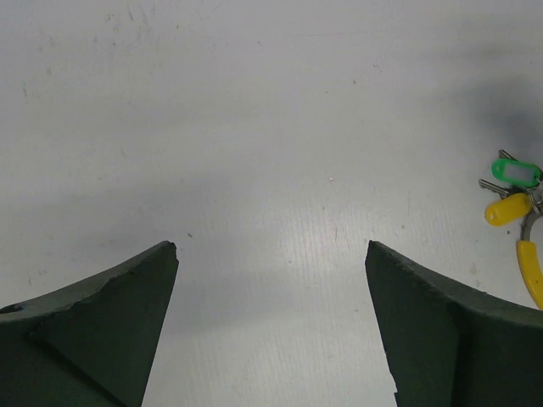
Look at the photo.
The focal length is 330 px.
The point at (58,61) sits 28 centimeters from the camera.
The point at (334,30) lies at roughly 32 centimeters from the camera.
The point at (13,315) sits 6 centimeters from the camera.
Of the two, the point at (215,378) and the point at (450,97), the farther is the point at (450,97).
